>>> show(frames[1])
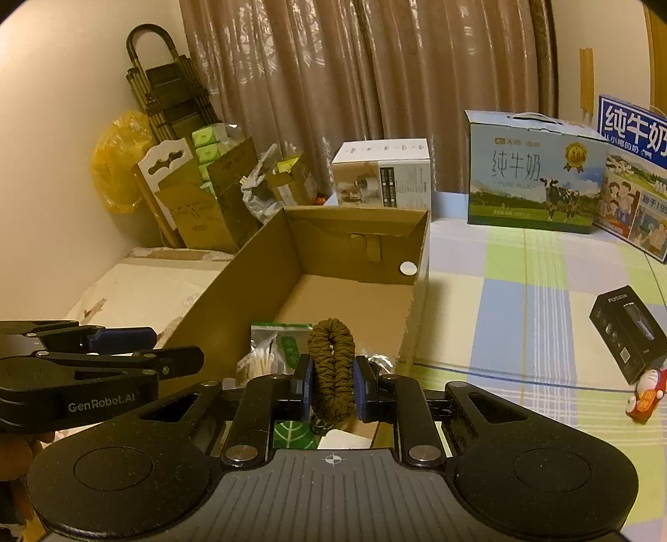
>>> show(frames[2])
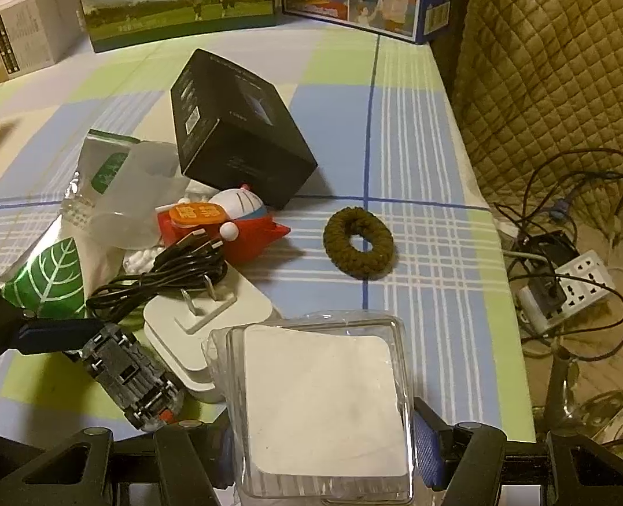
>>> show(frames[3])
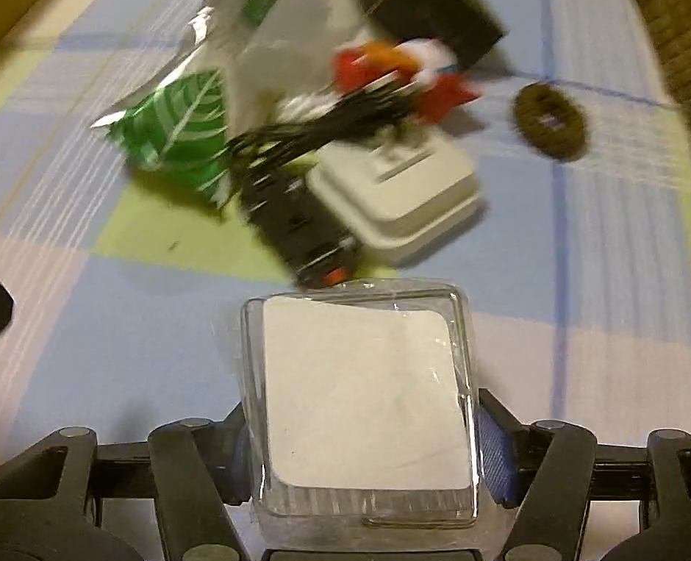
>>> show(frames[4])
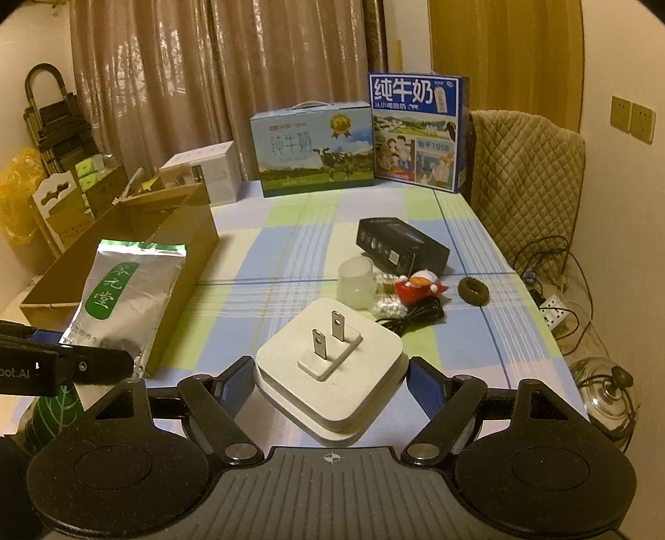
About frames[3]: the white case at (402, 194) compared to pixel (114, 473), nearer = pixel (114, 473)
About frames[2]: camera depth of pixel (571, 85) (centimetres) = 57.0
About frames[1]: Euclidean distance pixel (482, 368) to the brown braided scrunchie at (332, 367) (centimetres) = 27.6
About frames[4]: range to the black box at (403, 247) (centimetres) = 40.7
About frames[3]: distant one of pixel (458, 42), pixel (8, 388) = pixel (458, 42)
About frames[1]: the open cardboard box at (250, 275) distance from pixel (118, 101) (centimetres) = 153.5
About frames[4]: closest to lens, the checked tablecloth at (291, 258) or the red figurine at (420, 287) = red figurine
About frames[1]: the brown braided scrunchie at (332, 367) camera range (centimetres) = 12.9
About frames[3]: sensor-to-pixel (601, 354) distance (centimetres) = 21.6
